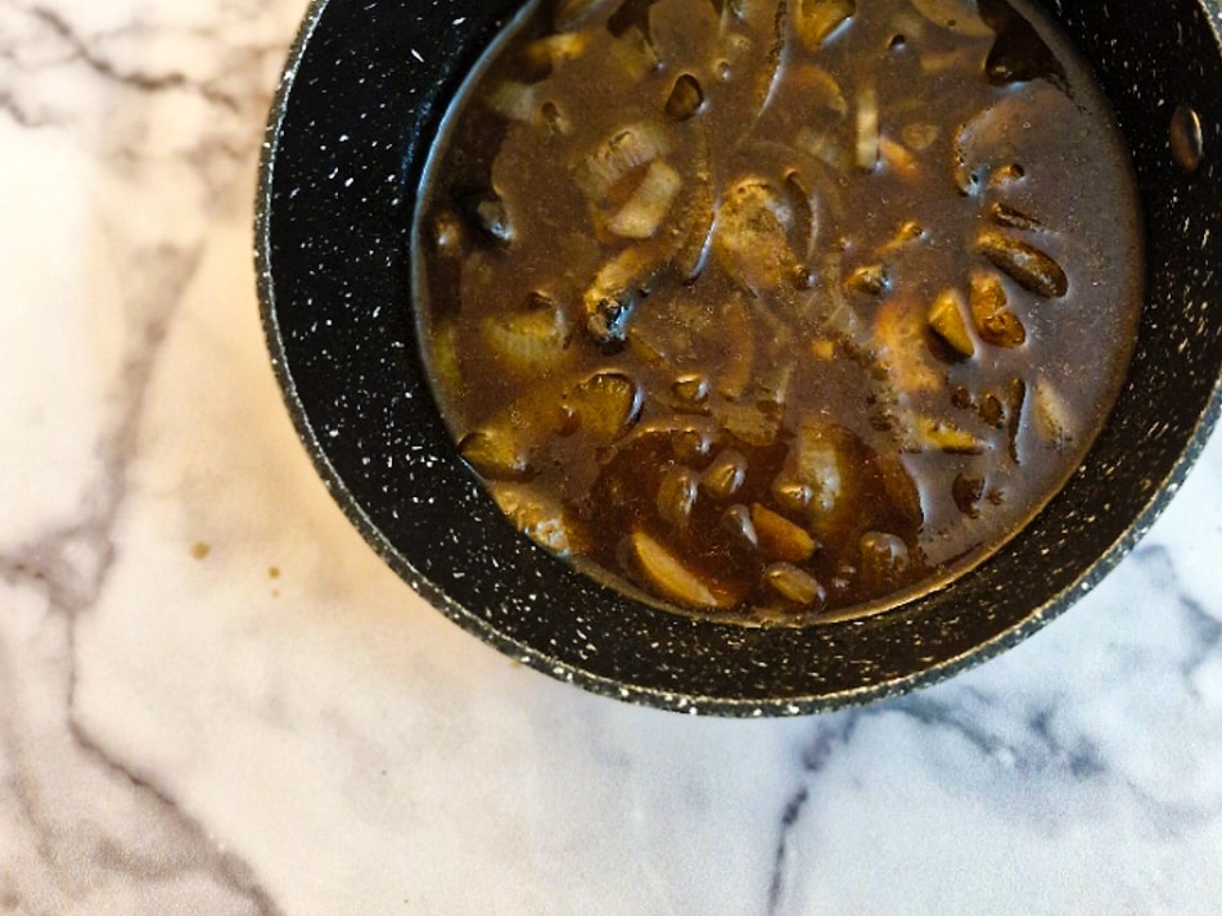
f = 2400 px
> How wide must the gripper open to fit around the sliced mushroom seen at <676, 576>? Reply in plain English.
Somewhere near 8 mm.
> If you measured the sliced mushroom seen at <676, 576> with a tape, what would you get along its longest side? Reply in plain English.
My estimate is 20 mm.
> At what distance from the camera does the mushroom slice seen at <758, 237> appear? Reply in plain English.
I'd say 436 mm.
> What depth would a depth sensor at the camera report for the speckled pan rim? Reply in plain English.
It's about 391 mm away.
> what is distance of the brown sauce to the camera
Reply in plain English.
Around 434 mm.
